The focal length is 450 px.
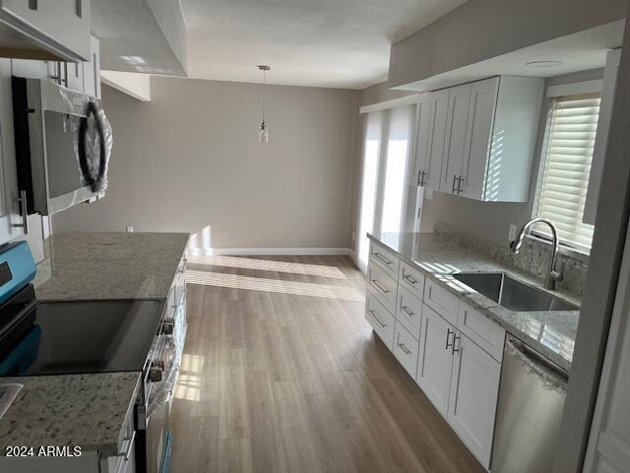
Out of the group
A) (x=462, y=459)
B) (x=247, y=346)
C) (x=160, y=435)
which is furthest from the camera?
(x=247, y=346)

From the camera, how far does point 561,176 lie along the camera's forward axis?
274 centimetres

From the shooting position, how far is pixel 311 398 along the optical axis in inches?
120

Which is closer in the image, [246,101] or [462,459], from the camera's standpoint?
[462,459]

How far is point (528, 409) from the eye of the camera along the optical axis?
196 centimetres

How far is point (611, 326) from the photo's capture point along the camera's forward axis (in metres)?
1.21

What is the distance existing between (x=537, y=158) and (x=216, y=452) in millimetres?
2619

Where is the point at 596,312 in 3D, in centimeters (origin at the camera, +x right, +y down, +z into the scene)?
(78, 21, 126)

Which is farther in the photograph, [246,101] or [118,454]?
[246,101]

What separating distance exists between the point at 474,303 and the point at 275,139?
4817 mm

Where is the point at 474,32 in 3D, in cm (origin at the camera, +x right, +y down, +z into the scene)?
(89, -114, 253)

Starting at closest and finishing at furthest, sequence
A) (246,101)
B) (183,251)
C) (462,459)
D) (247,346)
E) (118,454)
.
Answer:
(118,454), (462,459), (183,251), (247,346), (246,101)

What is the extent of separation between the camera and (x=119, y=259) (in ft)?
8.76

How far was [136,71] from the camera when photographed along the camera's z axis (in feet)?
11.9

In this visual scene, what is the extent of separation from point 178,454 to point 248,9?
8.72ft

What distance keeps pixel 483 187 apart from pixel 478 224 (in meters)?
0.64

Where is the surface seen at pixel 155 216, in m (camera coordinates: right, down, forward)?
(-2.27, -0.29, 6.44)

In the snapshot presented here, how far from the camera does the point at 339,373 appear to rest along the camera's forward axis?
3.39 metres

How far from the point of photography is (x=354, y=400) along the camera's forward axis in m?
3.04

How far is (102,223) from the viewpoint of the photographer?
20.8 ft

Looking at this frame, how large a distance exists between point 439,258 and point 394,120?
8.65ft

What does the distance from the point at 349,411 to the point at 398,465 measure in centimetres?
54

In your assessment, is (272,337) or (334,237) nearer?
(272,337)
